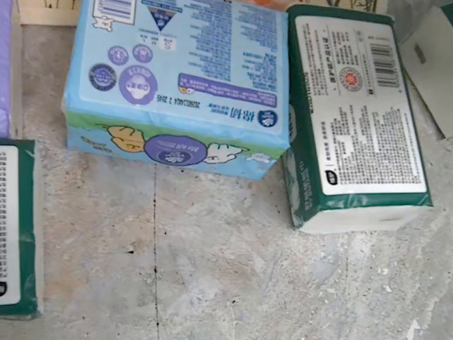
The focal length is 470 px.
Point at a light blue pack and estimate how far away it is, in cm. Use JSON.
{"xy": [179, 68], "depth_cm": 28.3}
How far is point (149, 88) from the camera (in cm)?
27.5
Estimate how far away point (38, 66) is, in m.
0.321
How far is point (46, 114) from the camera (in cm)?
31.4
